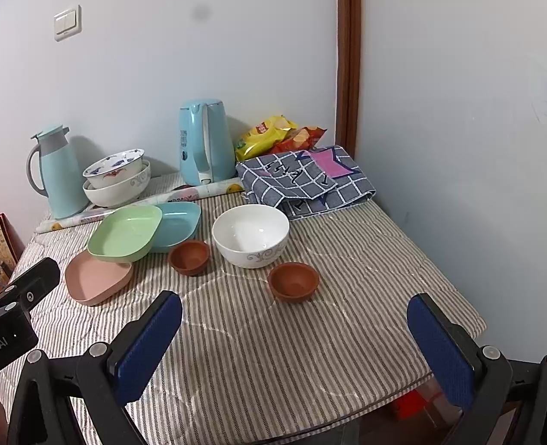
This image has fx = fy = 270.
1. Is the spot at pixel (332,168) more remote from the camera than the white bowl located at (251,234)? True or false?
true
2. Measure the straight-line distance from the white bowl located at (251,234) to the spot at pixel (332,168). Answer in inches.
10.3 inches
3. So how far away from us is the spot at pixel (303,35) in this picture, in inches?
24.6 inches
